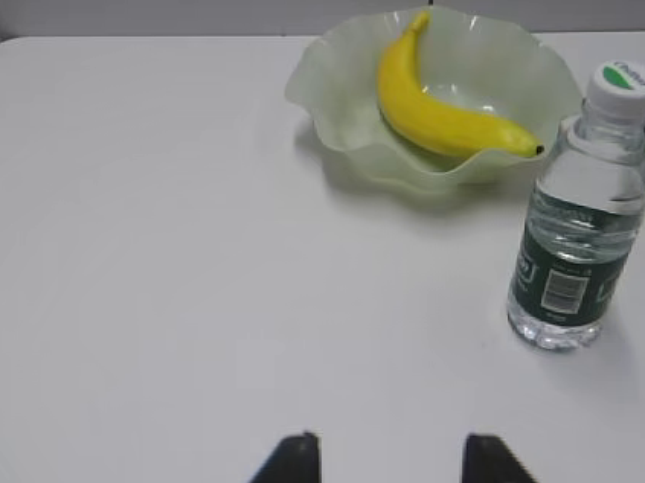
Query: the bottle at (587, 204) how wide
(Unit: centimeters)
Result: Approximately 5.5 centimeters
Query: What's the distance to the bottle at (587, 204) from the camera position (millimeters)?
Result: Approximately 363 millimeters
